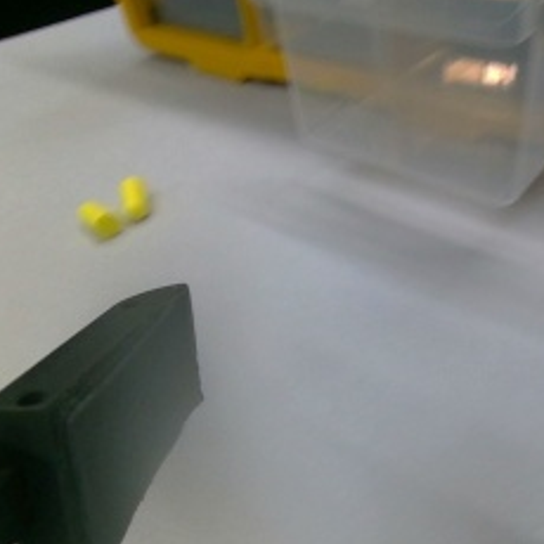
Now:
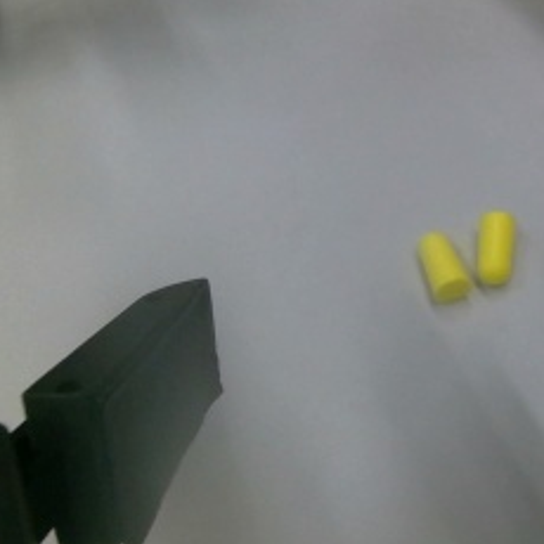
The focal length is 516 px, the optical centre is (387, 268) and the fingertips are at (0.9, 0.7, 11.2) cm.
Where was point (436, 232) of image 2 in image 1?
[89, 200]
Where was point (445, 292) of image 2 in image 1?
[102, 225]
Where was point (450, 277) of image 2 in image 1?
[100, 213]
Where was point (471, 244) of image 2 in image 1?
[120, 205]
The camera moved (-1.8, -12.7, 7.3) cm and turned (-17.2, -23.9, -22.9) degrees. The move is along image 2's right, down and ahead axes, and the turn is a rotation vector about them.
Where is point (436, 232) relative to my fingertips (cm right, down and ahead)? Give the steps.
In image 1: (89, 200)
Lens distortion: small
With the camera's turn undone = (89, 200) rotated by (17.2, 23.9, 22.9) degrees = (388, -19)
Disparity in y = -19 - 232 = -251 px
Pixels from centre = -19 - 268 = -287 px
Depth = (focal length × move down - pixels from centre × move ahead) / disparity = (516 × (-12.7) - (-287) × 7.3) / (-251) = (-6553.2 - (-2095.1)) / (-251) = -4458.1 / (-251) = 17.8 cm
Right of the camera = (x - centre x) × depth / focal length = (436 - 387) × 17.8 / 516 = 1.7 cm
Down from the camera = (y - centre y) × depth / focal length = (232 - 268) × 17.8 / 516 = -1.2 cm
Offset = (right, down, depth) - fingertips = (1.7, -1.2, 17.8) - (0.9, 0.7, 11.2) = (0.8, -1.9, 6.6) cm
If I closed now, would that point be between the fingertips? no
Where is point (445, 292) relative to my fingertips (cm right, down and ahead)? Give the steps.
In image 1: (102, 225)
Lens distortion: small
With the camera's turn undone = (102, 225) rotated by (17.2, 23.9, 22.9) degrees = (391, 11)
Disparity in y = 11 - 292 = -281 px
Pixels from centre = 11 - 268 = -257 px
Depth = (focal length × move down - pixels from centre × move ahead) / disparity = (516 × (-12.7) - (-257) × 7.3) / (-281) = (-6553.2 - (-1876.1)) / (-281) = -4677.1 / (-281) = 16.6 cm
Right of the camera = (x - centre x) × depth / focal length = (445 - 387) × 16.6 / 516 = 1.9 cm
Down from the camera = (y - centre y) × depth / focal length = (292 - 268) × 16.6 / 516 = 0.8 cm
Offset = (right, down, depth) - fingertips = (1.9, 0.8, 16.6) - (0.9, 0.7, 11.2) = (1.0, 0.1, 5.4) cm
If I closed now, would that point be between the fingertips? no
